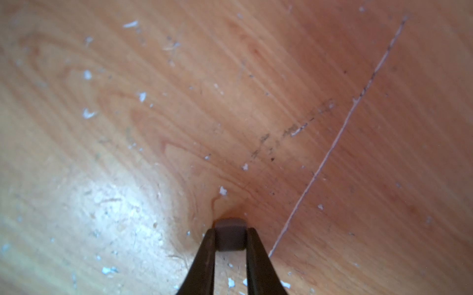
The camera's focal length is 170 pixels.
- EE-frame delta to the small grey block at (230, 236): 0.1 cm to the left, 0.2 cm up and 0.0 cm back
